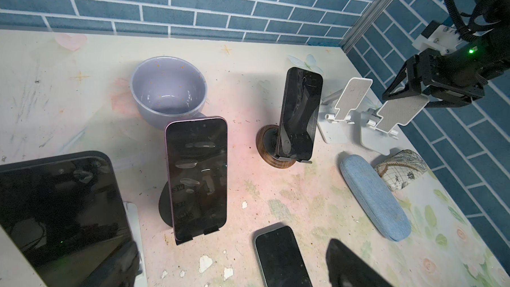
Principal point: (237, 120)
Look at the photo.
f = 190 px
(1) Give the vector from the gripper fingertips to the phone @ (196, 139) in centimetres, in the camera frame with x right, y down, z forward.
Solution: (-3.8, -4.9, 11.7)
